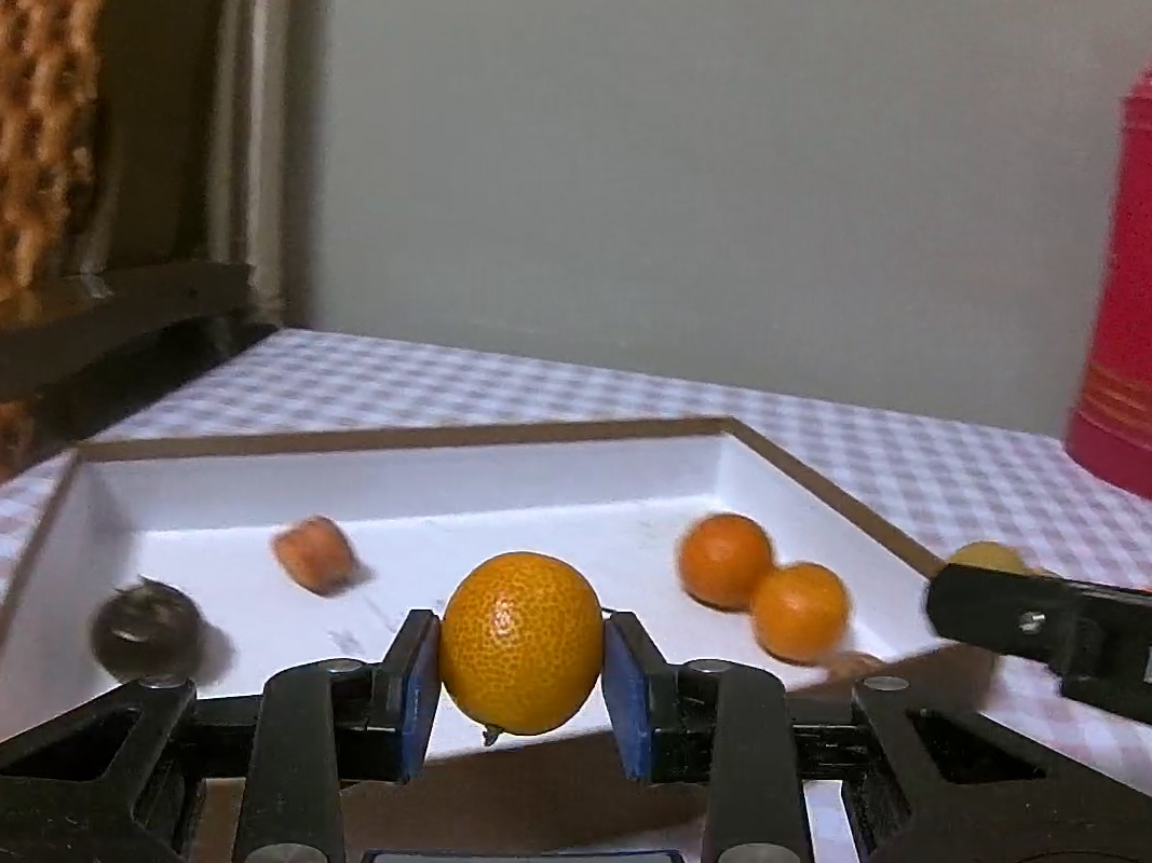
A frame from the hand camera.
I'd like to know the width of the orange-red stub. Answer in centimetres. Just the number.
2.7
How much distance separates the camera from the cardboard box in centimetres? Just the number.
37.4
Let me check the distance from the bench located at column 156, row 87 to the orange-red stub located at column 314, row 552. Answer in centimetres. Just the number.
49.2
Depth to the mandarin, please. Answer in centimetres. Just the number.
14.0
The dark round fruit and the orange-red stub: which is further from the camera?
orange-red stub
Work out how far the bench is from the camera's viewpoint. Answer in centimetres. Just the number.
58.2
